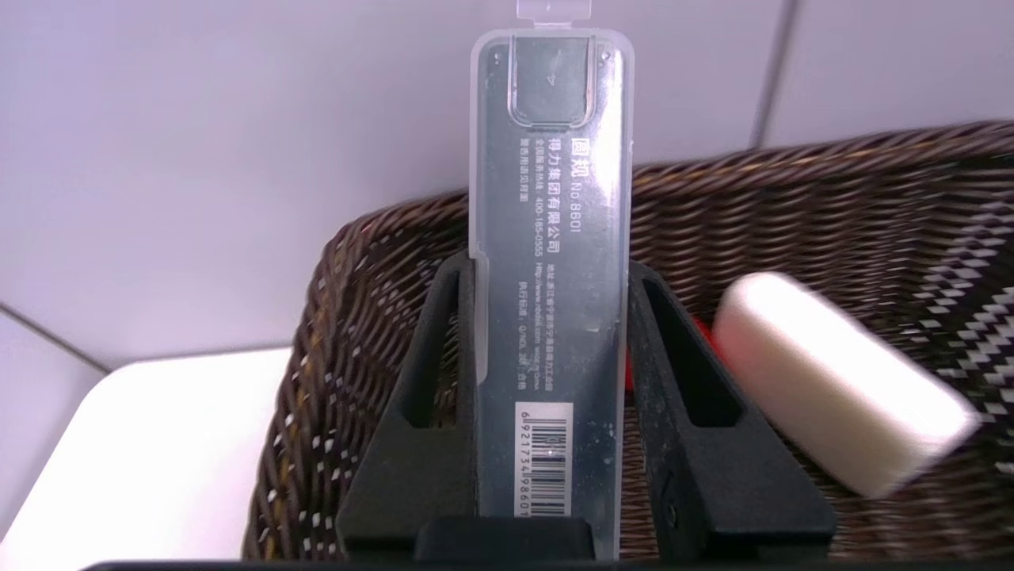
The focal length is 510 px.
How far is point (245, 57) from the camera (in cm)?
17.9
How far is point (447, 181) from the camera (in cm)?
22.1
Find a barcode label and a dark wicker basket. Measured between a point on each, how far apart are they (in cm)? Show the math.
Barcode label: pixel (543, 419), depth ~ 11.9 cm
Dark wicker basket: pixel (874, 215), depth ~ 21.2 cm
Gap in the image plane ~ 15.8 cm
Depth gap = 21.2 - 11.9 = 9.3 cm
Distance = sqrt(gap in the image plane**2 + depth gap**2) = sqrt(15.8**2 + 9.3**2) = 18.3 cm
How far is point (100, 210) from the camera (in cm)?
23.4
